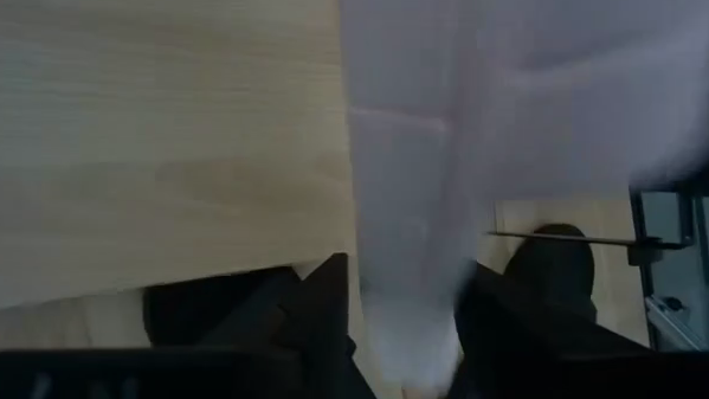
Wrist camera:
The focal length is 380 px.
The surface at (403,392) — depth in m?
0.317 m
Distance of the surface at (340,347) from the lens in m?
0.089 m
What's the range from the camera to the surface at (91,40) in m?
0.212 m
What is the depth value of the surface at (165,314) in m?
0.234 m
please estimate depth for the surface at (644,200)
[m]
0.440 m
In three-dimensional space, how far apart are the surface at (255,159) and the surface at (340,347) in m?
0.171 m
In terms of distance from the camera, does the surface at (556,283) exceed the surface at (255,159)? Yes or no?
yes
